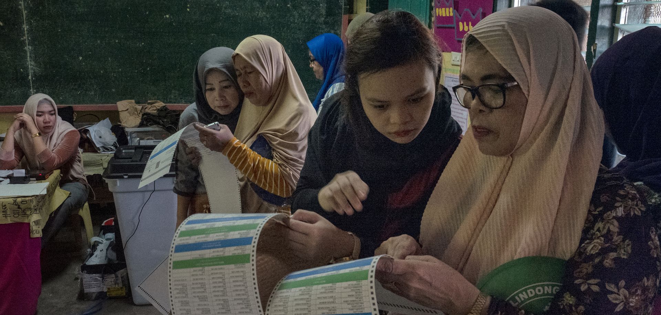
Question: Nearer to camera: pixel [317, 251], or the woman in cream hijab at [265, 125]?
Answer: Pixel [317, 251].

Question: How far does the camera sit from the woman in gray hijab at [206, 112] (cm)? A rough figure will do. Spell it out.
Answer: Two hundred fifty-nine centimetres.

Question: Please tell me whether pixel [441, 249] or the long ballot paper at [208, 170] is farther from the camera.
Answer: The long ballot paper at [208, 170].

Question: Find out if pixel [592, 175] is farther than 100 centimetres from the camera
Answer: Yes.

